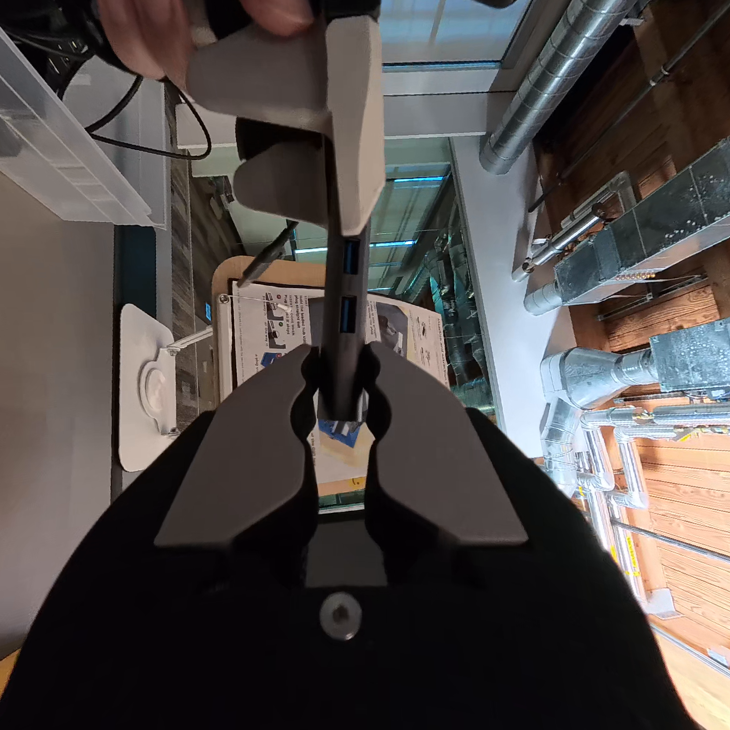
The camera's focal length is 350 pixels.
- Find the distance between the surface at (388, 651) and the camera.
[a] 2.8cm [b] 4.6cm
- b
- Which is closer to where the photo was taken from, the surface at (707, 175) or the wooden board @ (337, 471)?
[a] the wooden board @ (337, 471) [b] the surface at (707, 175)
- a
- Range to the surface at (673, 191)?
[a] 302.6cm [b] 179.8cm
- b
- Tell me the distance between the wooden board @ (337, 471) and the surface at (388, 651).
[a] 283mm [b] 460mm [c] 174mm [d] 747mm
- b
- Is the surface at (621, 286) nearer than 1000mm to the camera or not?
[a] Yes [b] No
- b
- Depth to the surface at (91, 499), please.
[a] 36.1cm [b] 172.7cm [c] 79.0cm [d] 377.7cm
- a
